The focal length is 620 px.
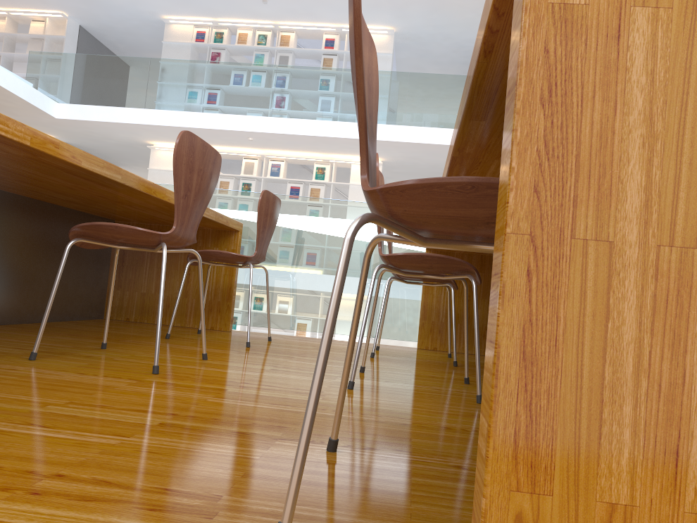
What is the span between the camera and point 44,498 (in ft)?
2.36

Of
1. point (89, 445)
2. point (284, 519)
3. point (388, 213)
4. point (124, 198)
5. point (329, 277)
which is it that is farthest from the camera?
point (329, 277)

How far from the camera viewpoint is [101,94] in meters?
8.83

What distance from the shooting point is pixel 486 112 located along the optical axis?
940 millimetres

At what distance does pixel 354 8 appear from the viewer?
701 millimetres

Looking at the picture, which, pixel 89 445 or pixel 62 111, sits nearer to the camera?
pixel 89 445

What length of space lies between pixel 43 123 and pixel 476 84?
9.70 meters

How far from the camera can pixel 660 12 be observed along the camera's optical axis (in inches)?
14.7

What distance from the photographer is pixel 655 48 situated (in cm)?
37

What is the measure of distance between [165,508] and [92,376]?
0.96 metres

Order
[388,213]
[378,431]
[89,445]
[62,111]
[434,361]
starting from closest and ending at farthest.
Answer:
[388,213] < [89,445] < [378,431] < [434,361] < [62,111]

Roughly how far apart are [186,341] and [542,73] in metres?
2.47

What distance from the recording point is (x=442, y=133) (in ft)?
26.9

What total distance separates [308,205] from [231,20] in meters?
7.24

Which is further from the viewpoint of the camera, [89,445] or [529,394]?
[89,445]

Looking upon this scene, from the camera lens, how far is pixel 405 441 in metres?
1.18

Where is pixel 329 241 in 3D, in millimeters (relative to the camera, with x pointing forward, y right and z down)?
(3571, -111, -113)

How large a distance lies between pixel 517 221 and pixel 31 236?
2842 millimetres

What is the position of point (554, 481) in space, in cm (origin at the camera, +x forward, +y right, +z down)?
(36, 12, 13)

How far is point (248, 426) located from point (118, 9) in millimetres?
10130

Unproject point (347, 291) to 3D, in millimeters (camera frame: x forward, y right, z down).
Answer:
(3555, -6, 168)

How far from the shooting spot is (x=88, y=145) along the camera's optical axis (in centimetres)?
1044

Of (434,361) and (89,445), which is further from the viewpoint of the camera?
(434,361)
